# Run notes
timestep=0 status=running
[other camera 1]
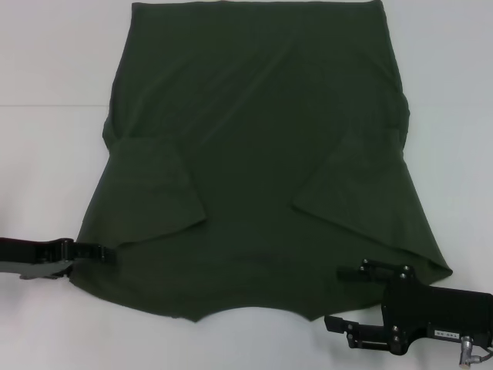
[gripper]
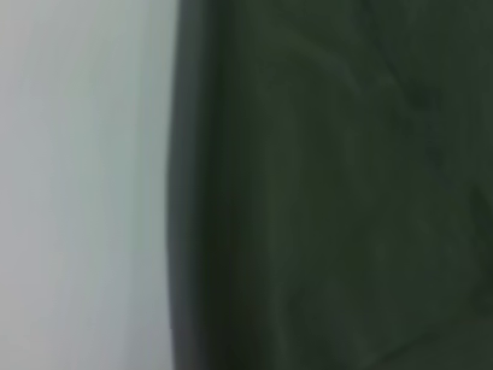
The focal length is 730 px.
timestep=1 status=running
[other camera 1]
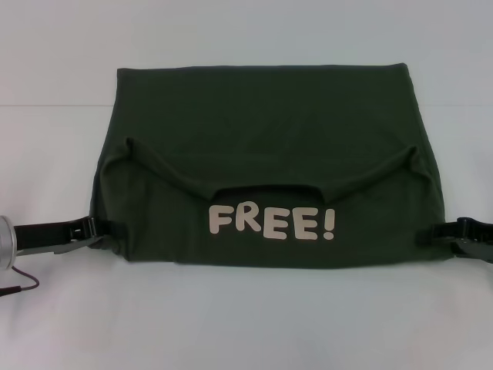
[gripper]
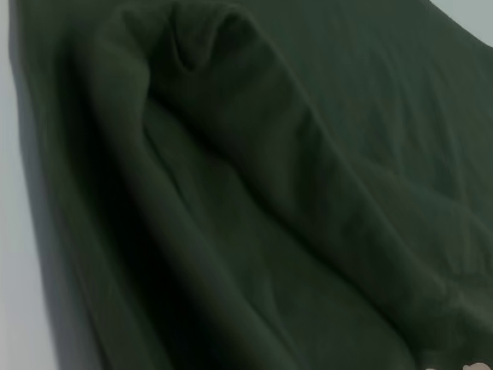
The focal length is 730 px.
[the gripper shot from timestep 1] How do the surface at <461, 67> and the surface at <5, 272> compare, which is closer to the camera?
the surface at <5, 272>
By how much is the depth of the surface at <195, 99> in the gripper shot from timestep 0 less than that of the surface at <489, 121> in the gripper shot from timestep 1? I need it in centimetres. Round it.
33cm
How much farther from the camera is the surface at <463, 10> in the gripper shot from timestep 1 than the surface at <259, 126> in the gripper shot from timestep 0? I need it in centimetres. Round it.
44cm
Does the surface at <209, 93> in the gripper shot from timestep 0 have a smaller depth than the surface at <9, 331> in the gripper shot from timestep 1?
no
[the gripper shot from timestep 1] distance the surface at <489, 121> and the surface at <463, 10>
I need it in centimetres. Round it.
approximately 16cm
